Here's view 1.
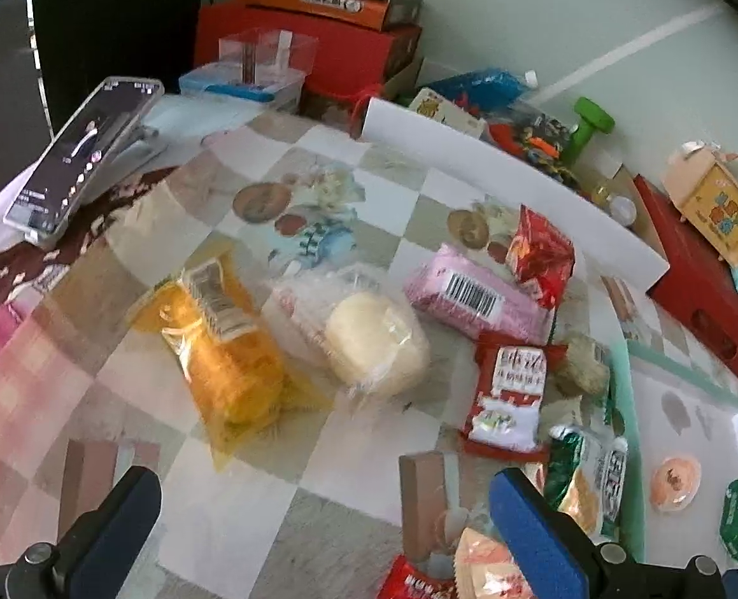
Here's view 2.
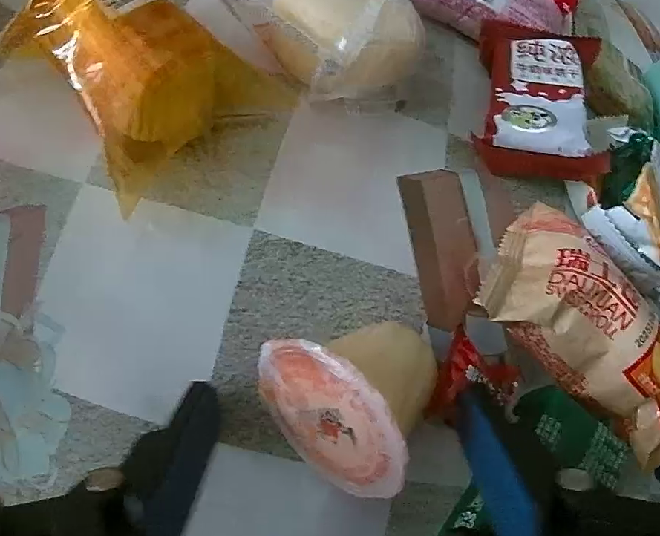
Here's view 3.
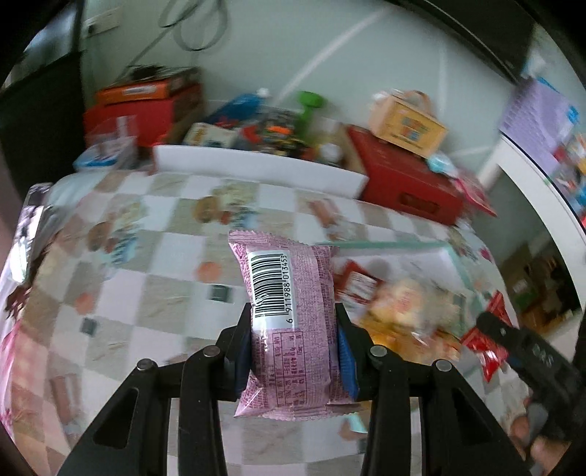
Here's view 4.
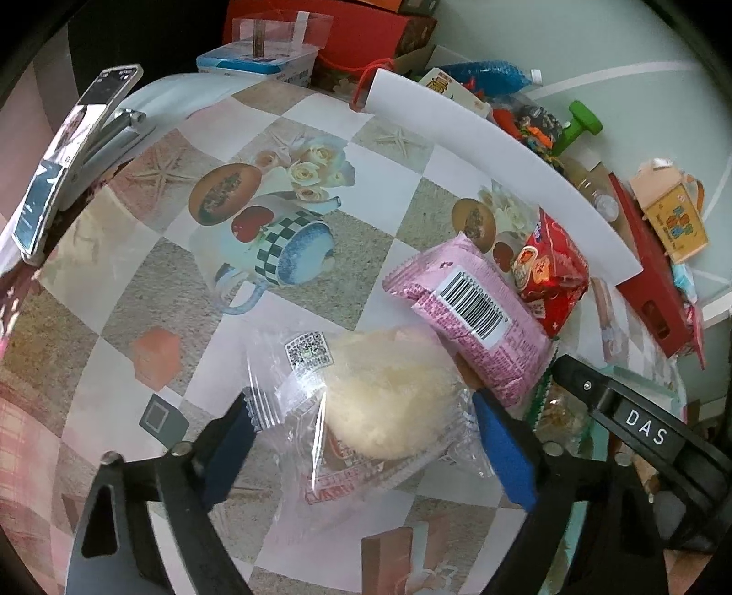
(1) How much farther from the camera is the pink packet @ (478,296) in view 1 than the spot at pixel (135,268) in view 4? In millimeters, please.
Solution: 124mm
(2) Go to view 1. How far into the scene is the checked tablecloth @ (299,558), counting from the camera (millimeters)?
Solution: Roughly 150mm
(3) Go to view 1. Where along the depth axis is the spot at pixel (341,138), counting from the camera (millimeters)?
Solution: Roughly 371mm
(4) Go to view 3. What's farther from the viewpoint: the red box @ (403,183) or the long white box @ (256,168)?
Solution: The red box
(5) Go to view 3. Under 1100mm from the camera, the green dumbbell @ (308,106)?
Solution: Yes
